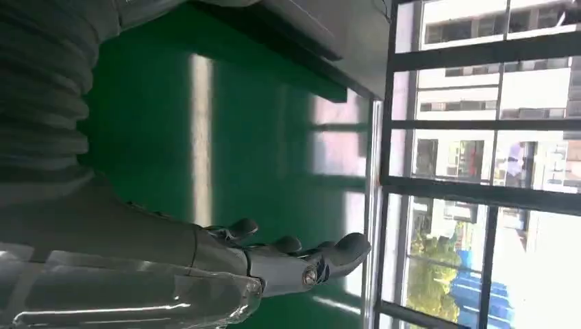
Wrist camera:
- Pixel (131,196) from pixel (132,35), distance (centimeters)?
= 14.1
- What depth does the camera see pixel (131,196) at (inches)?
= 10.4
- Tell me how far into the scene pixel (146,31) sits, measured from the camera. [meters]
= 0.265
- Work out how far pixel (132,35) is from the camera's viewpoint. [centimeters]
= 25.5
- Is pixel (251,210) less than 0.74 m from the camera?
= Yes
